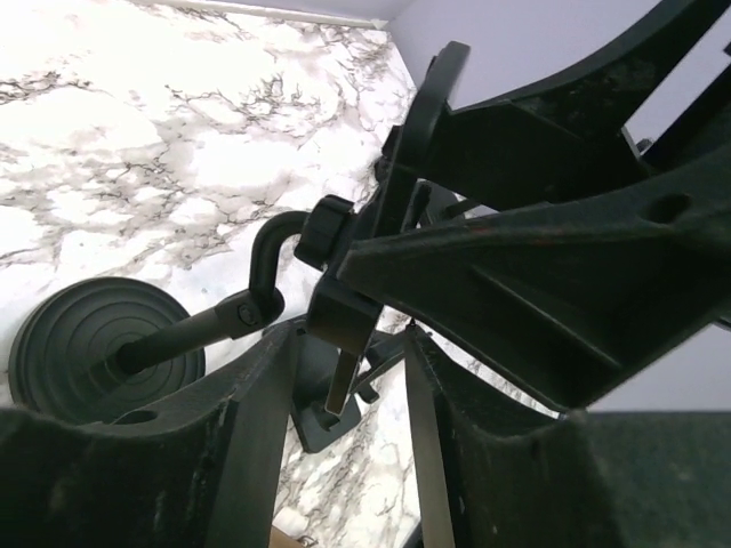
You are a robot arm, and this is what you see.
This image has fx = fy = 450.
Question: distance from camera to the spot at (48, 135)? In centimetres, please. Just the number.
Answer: 30.0

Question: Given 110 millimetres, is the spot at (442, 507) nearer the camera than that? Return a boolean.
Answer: True

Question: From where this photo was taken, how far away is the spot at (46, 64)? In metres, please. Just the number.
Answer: 0.312

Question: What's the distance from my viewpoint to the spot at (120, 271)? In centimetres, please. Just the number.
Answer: 30.9

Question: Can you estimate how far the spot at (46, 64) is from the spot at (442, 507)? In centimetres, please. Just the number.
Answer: 39.1

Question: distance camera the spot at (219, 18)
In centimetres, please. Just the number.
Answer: 45.2

